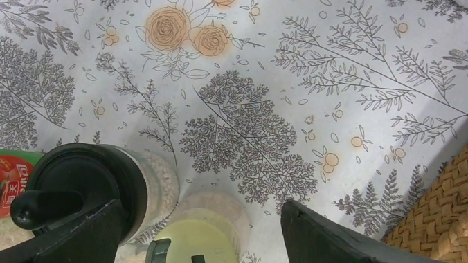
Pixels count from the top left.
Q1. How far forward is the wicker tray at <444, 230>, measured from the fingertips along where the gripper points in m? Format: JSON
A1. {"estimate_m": 0.006}

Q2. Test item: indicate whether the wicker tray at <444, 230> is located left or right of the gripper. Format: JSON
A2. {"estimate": "right"}

